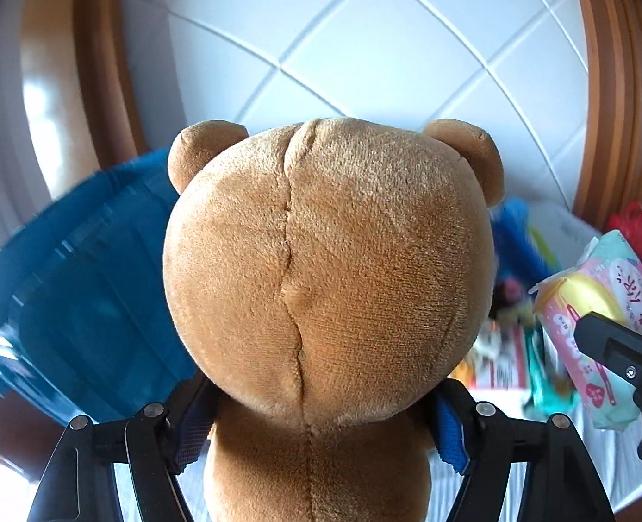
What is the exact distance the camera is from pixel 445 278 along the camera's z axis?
0.209 feet

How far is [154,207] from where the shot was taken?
0.801 feet

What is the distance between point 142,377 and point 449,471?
342 mm

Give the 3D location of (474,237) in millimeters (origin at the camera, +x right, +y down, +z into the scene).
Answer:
(41, -7, 68)

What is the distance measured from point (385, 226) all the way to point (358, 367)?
0.033 meters

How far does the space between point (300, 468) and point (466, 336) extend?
0.060 m

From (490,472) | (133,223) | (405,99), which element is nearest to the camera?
(490,472)

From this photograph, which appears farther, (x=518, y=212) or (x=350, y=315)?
(x=518, y=212)

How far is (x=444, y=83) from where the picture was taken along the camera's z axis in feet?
2.118

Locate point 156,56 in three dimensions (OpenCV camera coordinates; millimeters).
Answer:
(-483, -615, 576)

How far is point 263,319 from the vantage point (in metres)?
0.066

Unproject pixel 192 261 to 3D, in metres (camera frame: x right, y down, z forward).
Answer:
(-0.035, 0.000, 0.072)

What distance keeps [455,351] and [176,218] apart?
0.088 meters

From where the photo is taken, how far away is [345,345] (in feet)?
0.206

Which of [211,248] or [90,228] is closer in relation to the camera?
[211,248]

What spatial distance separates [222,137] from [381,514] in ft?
0.457

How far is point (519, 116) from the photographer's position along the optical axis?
667 millimetres

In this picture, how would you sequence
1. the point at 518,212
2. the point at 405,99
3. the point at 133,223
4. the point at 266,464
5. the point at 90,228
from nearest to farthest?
the point at 266,464, the point at 90,228, the point at 133,223, the point at 518,212, the point at 405,99

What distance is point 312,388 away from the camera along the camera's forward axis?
65mm

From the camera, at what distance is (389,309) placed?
63 millimetres

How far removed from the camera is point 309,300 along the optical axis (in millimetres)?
63
